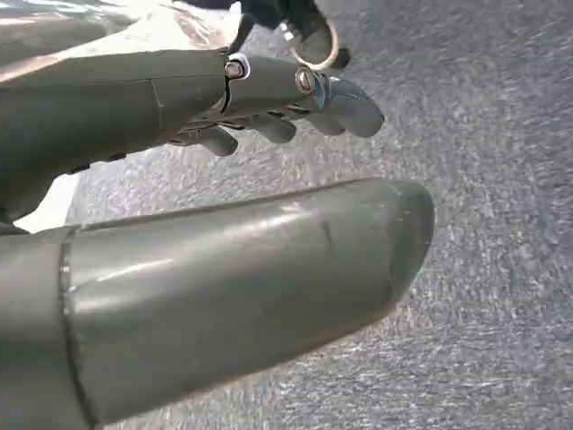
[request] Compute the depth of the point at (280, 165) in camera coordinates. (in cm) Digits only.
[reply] 105.3
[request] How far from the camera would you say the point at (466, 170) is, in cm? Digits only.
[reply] 78.3
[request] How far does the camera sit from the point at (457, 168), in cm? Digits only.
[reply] 79.5
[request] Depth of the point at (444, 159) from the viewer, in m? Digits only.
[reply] 0.818
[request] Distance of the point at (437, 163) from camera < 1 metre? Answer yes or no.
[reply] Yes.
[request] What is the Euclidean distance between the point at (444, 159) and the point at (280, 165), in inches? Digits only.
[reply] 16.7
